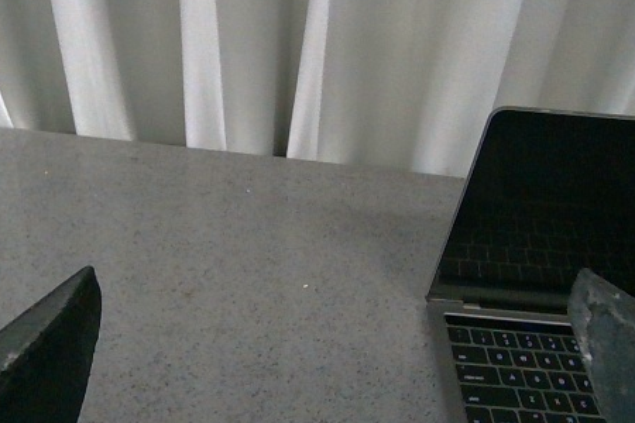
wrist cam says up or down from the gripper's centerline for the laptop? Reply in plain English. Answer: Head down to aim at the laptop.
By how much should the gripper move forward to bring its tips level with the laptop? Reply in plain English. Answer: About 21.1cm, forward only.
The laptop sideways from the fingers: how far? Reply in plain English. Answer: 16.9cm right.
